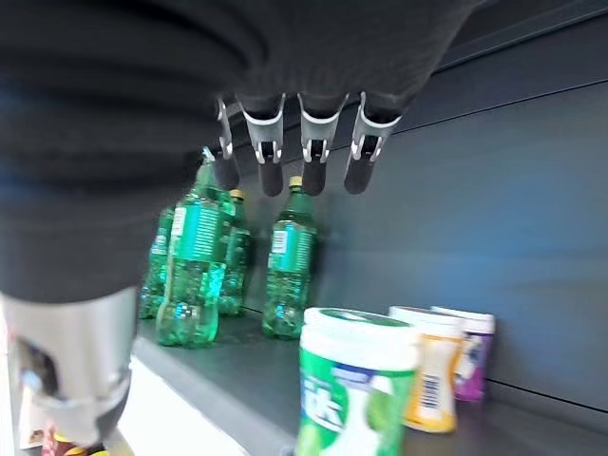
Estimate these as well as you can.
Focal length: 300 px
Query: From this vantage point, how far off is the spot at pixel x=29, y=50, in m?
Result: ~0.041 m.
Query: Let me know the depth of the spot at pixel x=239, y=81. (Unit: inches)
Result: ~2.4 in.
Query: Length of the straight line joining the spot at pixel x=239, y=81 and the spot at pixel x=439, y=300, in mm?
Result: ~377 mm.
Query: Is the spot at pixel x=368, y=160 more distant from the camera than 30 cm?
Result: Nope.
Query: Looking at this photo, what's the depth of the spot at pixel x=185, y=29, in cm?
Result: ~4.6 cm.
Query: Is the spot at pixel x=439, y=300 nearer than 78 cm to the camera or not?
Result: Yep.
